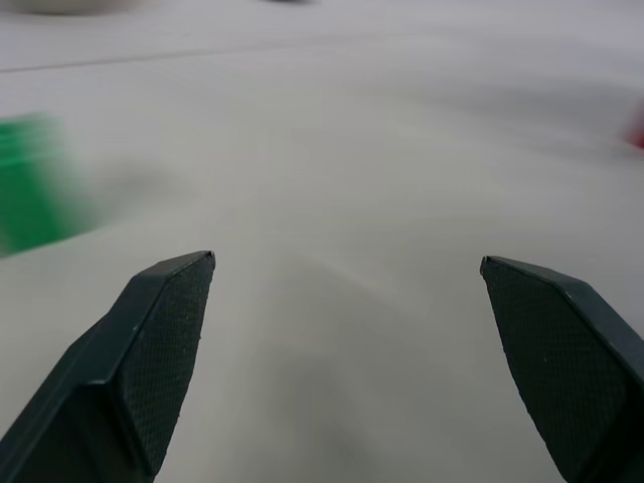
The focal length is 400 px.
Question: Okay, the surface at x=505, y=318 versus the surface at x=596, y=313: which one's closer to the camera?
Answer: The surface at x=596, y=313

Question: what is distance of the surface at x=564, y=396 to the camera
Answer: 6.9cm

Question: The surface at x=503, y=327 is how far from the camera?
Answer: 9.0cm

Question: Which is further off, the surface at x=201, y=298 or the surface at x=134, y=296?
Answer: The surface at x=201, y=298

Question: How far from the camera would you say the surface at x=39, y=193 is?
Answer: 15.2cm

